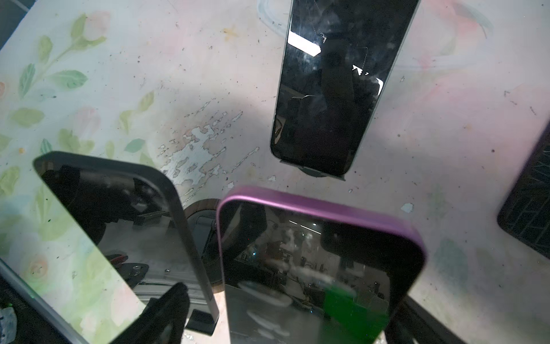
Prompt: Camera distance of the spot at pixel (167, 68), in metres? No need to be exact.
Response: Estimated at 0.25 metres.

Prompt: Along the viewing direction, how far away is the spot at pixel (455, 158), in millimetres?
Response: It's about 209 millimetres away.

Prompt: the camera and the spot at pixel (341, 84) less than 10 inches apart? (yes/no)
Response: yes

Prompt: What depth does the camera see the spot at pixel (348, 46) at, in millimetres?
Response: It's about 122 millimetres away.

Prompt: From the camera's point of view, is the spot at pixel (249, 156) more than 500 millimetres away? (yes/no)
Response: no

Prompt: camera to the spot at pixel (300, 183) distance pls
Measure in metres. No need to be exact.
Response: Roughly 0.22 metres from the viewpoint.

